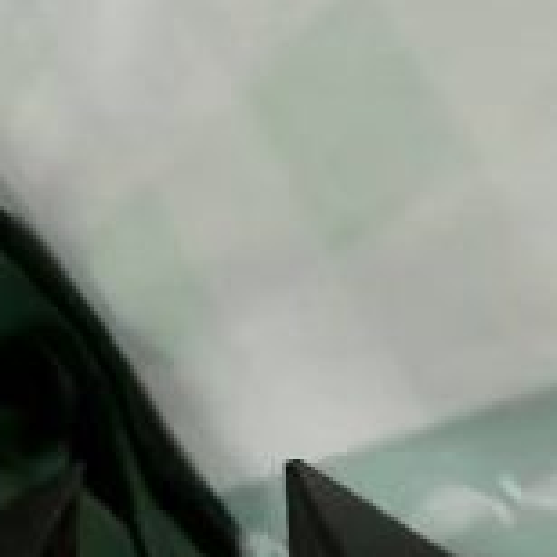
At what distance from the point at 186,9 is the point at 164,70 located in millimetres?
17

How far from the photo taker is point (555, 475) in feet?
0.57

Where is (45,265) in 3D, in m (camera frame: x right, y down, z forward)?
(-0.074, -0.004, 0.257)

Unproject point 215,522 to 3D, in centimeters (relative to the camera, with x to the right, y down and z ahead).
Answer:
(-1.9, 7.4, 24.7)

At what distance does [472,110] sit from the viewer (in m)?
0.16

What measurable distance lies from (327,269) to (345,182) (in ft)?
0.07

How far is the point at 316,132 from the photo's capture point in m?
0.18

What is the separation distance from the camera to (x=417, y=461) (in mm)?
196

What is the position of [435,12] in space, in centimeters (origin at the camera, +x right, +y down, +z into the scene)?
(2.8, -4.9, 16.0)

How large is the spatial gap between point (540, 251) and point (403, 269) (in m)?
0.03

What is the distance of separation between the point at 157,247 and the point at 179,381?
0.136 feet

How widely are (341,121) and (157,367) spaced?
103mm

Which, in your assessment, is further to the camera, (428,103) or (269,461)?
(269,461)

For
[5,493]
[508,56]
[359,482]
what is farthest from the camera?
[5,493]

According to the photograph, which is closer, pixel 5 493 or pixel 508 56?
pixel 508 56

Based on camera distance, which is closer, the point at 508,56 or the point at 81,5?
the point at 508,56

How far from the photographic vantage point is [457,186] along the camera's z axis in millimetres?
169

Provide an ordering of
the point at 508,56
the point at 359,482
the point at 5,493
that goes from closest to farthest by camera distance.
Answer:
the point at 508,56, the point at 359,482, the point at 5,493

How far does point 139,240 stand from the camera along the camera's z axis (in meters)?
0.23

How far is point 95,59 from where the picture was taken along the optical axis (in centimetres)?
22.2

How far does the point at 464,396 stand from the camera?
18.3 centimetres

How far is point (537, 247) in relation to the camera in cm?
16.3

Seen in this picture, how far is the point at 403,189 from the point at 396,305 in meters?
0.03
